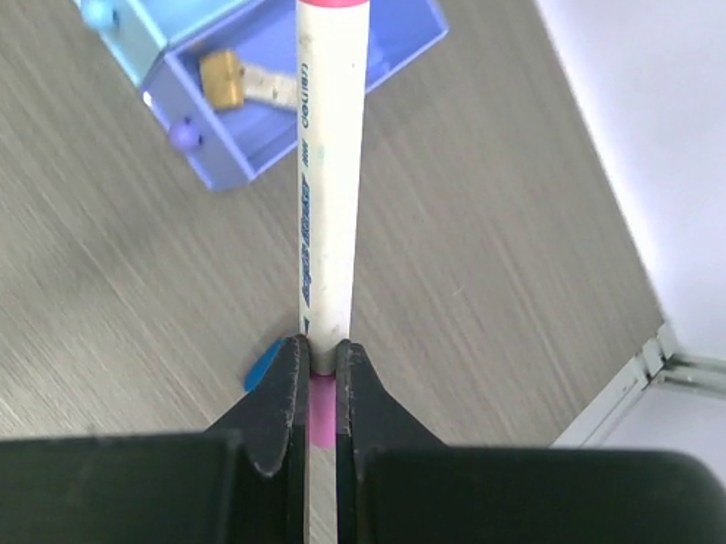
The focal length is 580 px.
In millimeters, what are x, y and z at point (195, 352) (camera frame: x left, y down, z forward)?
(107, 51, 360)

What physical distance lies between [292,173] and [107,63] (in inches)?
5.13

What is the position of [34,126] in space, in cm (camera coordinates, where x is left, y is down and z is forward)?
(18.4, -8.1, 31.4)

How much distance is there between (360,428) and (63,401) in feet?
0.97

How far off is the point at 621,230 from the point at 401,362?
0.896ft

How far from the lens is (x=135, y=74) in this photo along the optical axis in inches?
13.08

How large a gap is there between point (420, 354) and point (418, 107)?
18.8cm

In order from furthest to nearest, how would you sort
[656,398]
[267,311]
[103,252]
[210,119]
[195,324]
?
[656,398] > [267,311] > [195,324] > [103,252] > [210,119]

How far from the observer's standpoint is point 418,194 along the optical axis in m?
0.44

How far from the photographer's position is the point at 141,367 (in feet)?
1.13

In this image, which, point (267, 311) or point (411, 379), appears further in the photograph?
point (411, 379)

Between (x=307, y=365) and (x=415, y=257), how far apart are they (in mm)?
325

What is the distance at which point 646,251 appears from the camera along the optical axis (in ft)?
1.90

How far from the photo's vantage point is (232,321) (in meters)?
0.37

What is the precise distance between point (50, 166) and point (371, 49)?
0.23 meters

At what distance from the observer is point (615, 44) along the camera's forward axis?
0.49 metres

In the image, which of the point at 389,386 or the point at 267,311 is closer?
the point at 267,311

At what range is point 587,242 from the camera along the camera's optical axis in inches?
21.11

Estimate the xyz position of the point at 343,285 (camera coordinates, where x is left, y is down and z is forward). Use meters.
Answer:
(0.004, 0.003, 0.130)

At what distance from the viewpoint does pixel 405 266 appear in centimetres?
43.7

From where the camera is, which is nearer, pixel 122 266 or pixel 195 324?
pixel 122 266

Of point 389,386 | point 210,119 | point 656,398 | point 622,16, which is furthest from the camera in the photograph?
point 656,398

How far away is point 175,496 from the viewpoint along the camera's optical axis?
3.6cm
